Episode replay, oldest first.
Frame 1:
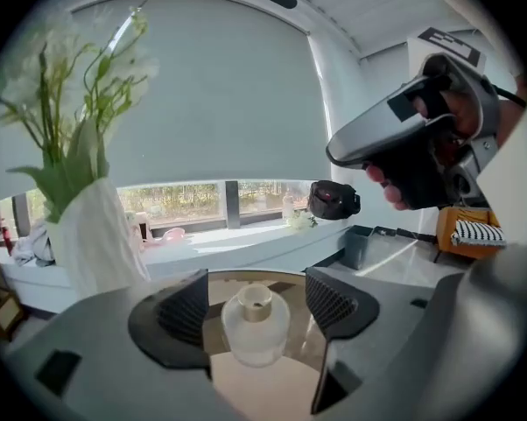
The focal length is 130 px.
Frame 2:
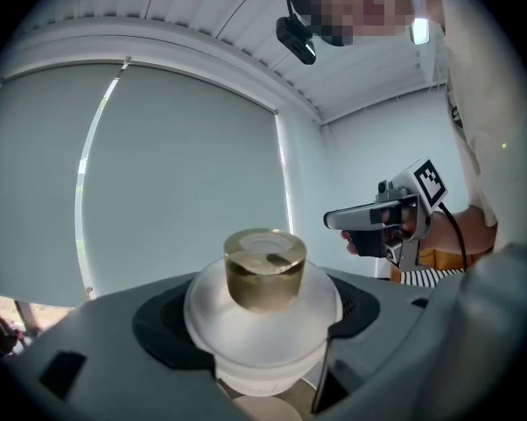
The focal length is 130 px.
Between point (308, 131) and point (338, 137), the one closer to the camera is point (308, 131).
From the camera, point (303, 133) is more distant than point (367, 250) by 145.5 cm.
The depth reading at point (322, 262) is 163.7 cm.
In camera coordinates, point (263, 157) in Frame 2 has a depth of 135.0 cm.
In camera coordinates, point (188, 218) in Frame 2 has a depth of 82.3 cm.
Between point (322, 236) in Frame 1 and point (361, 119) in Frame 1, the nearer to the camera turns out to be point (361, 119) in Frame 1.
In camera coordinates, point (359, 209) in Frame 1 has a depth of 87.2 cm.
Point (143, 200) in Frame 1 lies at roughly 66.4 cm from the camera.
